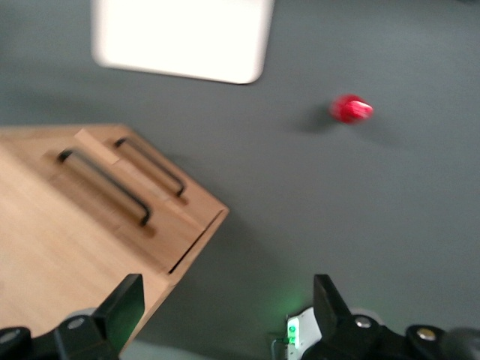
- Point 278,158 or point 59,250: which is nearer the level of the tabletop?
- Point 278,158.
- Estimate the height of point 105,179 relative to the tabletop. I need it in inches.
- 9.8 inches.
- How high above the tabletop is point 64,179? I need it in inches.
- 11.9 inches.
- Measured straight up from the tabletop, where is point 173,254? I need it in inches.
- 10.9 inches.
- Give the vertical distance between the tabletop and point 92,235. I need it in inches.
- 13.2 inches.
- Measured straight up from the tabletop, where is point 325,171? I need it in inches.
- 0.0 inches.
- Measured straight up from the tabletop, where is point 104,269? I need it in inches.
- 13.3 inches.
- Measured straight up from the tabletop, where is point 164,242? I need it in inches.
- 10.7 inches.
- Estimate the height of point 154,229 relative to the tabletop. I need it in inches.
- 10.3 inches.
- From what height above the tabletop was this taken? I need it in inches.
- 25.8 inches.
